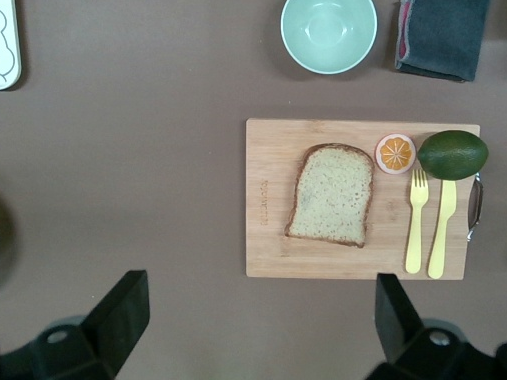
Check whether the pale yellow fork sits less than 18 cm away from the jaw tips. Answer: no
Tell me the end-effector-frame translation to the green bowl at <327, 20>. Answer: right by 6.3 cm / up by 17.9 cm / forward by 37.5 cm
For this image, determine the depth of the orange slice. Answer: 54.4 cm
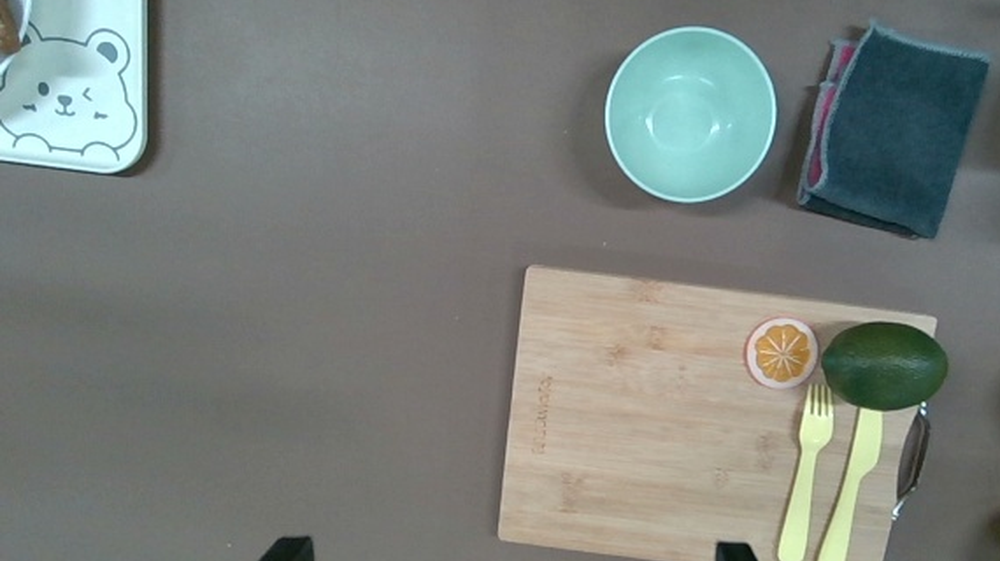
Check whether the orange slice sits less than 70 cm away from the jaw tips. Answer: yes
Tell me the end-effector-frame translation to the green bowl at <692, 97>. Answer: right by 10.9 cm / up by 17.9 cm / forward by 36.8 cm
